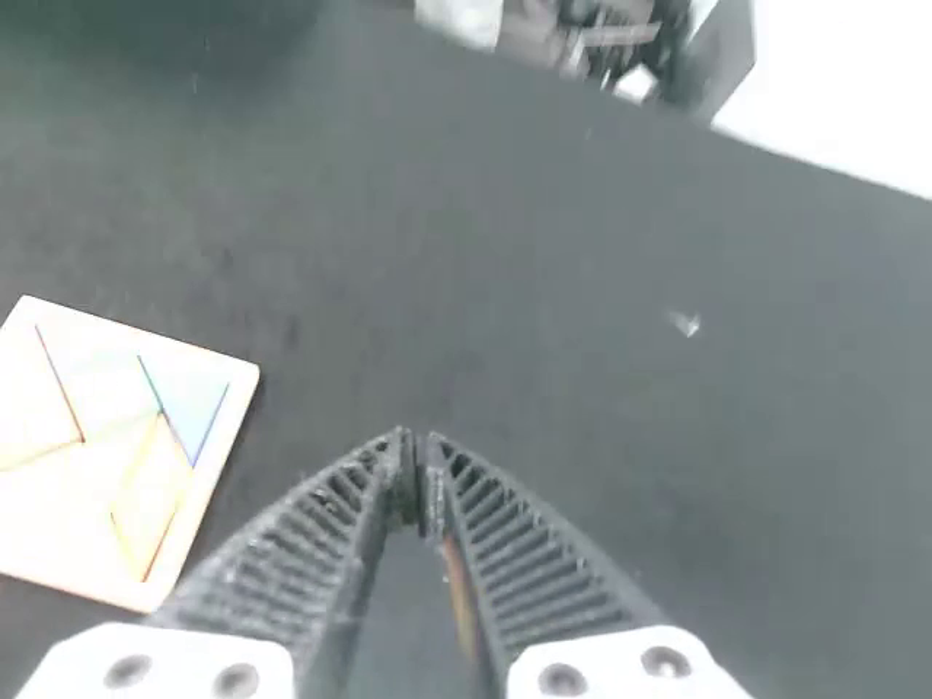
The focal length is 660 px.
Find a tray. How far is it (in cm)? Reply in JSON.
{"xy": [147, 350], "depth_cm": 32.9}
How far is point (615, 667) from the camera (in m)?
0.074
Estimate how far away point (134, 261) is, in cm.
34.9
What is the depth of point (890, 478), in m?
0.384
